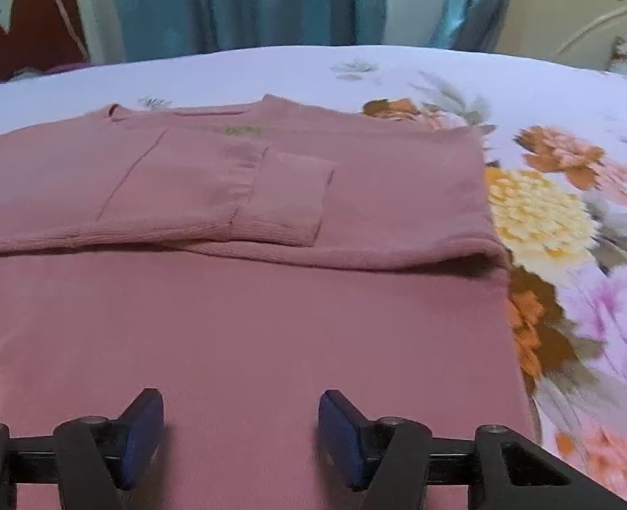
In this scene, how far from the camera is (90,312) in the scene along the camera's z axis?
228 millimetres

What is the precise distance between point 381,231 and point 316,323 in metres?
0.084

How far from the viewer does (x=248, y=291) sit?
0.243 m

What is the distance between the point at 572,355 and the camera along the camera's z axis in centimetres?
21.3

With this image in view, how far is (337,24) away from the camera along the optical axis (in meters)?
1.251

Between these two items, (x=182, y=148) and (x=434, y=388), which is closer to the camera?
(x=434, y=388)

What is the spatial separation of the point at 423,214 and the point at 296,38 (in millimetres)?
1210

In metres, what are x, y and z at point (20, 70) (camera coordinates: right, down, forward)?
(-1.051, -0.717, 1.377)

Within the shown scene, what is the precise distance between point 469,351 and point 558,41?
1442mm

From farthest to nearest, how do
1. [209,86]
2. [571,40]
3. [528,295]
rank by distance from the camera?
[571,40]
[209,86]
[528,295]

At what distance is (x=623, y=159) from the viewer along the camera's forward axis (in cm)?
38.3

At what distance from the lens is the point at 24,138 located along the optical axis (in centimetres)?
41.7

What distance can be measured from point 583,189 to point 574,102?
219 mm

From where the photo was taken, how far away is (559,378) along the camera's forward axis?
20.3 cm

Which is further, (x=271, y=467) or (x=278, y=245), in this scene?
(x=278, y=245)

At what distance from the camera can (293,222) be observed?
282 millimetres

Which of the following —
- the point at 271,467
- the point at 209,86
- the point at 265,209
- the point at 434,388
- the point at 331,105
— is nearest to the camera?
the point at 271,467

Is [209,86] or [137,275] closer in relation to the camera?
[137,275]

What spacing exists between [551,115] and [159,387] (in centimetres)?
47.3

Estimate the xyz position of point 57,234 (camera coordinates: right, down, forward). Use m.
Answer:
(-0.168, -0.016, 0.272)

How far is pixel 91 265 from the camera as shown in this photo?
10.13 inches

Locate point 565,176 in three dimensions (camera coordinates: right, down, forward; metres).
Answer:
(0.218, -0.069, 0.352)

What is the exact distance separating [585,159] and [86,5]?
1553 millimetres
